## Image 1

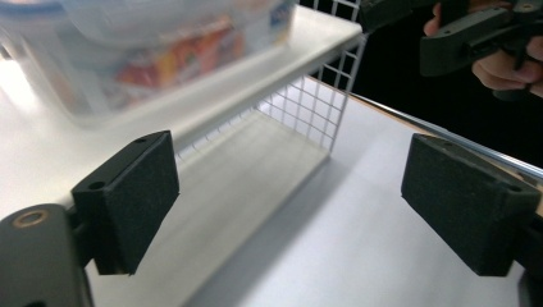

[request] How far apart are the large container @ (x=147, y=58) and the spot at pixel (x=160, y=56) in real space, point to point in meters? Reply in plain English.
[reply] roughly 0.008 meters
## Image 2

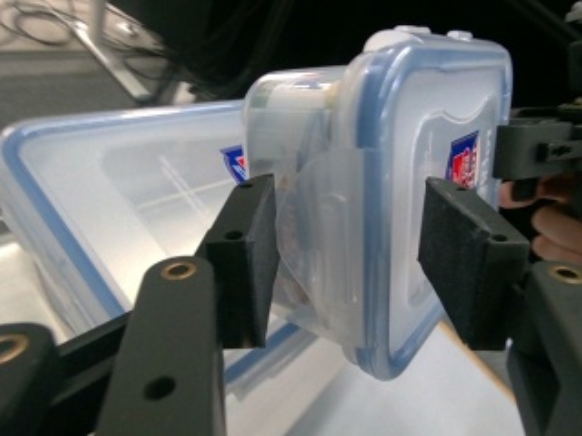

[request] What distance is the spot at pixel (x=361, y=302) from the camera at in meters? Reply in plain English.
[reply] Roughly 0.120 meters.
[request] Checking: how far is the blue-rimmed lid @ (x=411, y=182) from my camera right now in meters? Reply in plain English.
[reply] I'd say 0.119 meters.
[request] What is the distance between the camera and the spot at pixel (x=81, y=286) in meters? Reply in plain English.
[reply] Approximately 0.124 meters.
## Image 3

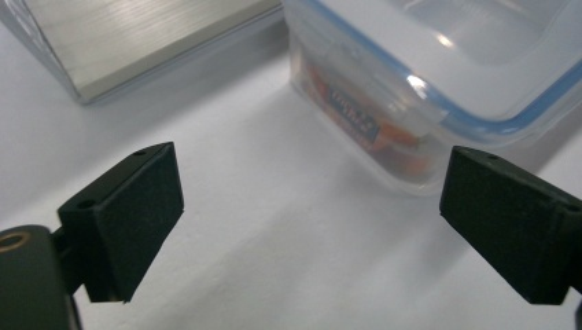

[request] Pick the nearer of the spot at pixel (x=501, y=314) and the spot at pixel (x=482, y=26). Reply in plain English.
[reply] The spot at pixel (x=501, y=314) is closest.
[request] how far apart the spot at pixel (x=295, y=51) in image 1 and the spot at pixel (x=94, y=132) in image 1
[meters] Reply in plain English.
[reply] Around 0.163 meters, point to point.
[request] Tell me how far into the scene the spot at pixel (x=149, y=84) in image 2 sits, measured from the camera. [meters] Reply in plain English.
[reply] Somewhere near 1.733 meters.
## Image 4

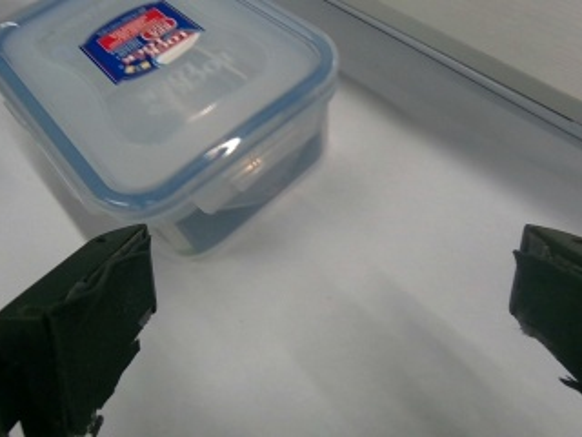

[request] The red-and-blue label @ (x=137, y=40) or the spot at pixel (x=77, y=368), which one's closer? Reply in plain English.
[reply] Should be the spot at pixel (x=77, y=368).
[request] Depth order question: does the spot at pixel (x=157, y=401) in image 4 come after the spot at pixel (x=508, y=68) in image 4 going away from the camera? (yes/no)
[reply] No
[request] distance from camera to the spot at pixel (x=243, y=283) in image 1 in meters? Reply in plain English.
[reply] The spot at pixel (x=243, y=283) in image 1 sits about 0.295 meters away.
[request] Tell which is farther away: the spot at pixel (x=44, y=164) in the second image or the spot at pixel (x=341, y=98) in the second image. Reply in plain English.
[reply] the spot at pixel (x=44, y=164) in the second image
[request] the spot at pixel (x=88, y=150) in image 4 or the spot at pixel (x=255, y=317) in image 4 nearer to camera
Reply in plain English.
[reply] The spot at pixel (x=88, y=150) in image 4, I think.
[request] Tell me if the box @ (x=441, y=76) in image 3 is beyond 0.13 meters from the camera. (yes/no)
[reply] Yes
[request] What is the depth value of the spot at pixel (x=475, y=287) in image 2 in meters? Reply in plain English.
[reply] Depth: 0.079 meters.
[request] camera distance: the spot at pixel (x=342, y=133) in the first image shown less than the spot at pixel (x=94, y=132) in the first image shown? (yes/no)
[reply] No
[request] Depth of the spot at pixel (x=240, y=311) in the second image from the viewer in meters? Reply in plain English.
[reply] 0.087 meters or so.
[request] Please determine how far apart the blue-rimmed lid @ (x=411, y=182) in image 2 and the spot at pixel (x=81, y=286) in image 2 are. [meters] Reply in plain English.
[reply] I get 0.105 meters.
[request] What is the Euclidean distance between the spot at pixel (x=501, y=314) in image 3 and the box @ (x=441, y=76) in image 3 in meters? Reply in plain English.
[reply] Around 0.142 meters.
